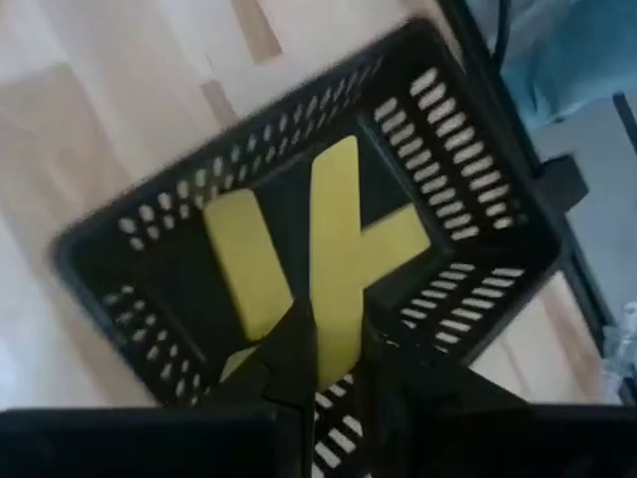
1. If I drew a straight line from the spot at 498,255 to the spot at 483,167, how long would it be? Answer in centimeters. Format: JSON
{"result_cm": 4.2}
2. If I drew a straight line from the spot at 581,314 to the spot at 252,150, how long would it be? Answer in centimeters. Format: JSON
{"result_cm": 21.7}
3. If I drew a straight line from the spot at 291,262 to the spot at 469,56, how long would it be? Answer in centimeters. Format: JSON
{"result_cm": 15.9}
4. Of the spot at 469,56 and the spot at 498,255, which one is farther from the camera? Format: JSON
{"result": "spot at 469,56"}
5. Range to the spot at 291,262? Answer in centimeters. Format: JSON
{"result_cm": 19.1}
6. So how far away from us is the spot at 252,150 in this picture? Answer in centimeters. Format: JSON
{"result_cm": 15.4}
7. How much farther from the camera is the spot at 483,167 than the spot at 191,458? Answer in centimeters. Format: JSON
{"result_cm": 15.6}
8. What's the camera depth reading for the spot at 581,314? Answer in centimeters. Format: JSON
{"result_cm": 25.6}
